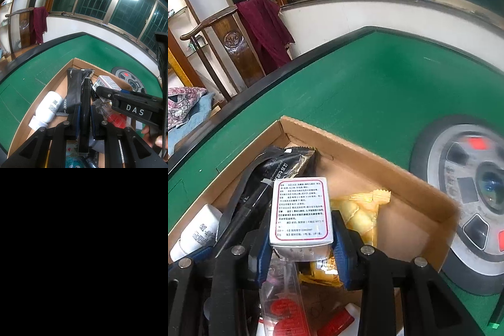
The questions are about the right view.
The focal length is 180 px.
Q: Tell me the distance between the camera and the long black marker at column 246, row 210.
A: 12.1 centimetres
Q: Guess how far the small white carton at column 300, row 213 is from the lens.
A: 9.6 centimetres
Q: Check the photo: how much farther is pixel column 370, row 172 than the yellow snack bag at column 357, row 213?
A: 3.2 centimetres
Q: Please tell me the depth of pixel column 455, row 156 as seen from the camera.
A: 17.7 centimetres
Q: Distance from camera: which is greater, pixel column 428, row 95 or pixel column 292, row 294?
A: Pixel column 428, row 95
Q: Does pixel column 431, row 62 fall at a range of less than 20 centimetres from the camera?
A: No
